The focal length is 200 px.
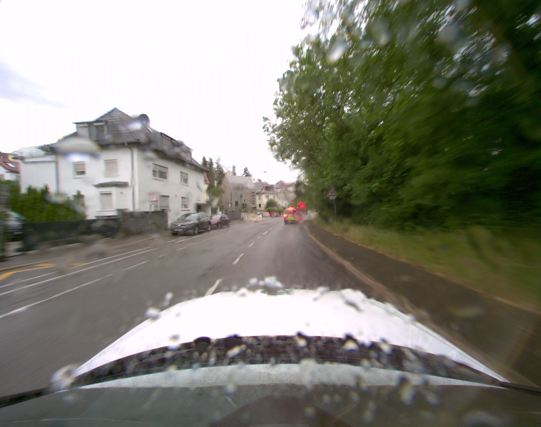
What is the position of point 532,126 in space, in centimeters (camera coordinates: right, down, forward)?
(479, -157, 375)

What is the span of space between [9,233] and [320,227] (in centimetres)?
1749

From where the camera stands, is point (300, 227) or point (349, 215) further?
point (300, 227)

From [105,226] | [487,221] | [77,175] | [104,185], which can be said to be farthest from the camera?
[77,175]

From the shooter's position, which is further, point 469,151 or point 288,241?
point 288,241

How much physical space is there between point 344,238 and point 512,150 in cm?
679

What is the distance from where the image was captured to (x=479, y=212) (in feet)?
18.3

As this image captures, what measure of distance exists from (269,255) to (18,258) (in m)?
9.34

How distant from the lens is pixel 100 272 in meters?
5.56

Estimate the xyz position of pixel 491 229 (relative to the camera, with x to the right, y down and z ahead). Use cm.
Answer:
(487, 37, 454)

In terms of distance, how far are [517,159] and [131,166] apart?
70.8ft

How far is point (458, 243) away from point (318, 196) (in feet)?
48.6

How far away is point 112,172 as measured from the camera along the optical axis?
17.4m

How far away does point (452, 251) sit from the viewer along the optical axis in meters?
4.69

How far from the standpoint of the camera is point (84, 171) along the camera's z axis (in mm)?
17820

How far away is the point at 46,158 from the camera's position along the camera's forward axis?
59.2ft

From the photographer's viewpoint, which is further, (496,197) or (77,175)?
(77,175)

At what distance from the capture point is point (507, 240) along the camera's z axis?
4.51 meters

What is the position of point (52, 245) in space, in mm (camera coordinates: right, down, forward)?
(-10008, 1462, 9124)

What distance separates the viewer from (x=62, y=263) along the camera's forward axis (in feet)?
22.1

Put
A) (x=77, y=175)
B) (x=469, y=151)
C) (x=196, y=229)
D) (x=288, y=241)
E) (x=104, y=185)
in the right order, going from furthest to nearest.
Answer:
(x=77, y=175) > (x=104, y=185) > (x=196, y=229) > (x=288, y=241) > (x=469, y=151)

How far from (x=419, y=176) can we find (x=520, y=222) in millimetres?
2492

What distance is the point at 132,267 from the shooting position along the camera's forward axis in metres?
6.03
